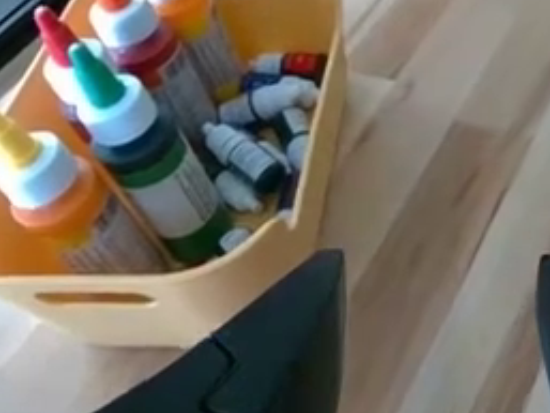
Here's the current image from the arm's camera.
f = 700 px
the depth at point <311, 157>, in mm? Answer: 297 mm
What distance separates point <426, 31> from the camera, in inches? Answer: 16.0 in
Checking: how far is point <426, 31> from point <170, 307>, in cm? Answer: 23.8 cm
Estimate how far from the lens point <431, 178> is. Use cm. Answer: 33.9 cm
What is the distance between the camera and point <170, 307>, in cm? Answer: 26.7 cm
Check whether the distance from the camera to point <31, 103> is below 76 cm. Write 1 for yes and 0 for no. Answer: 1
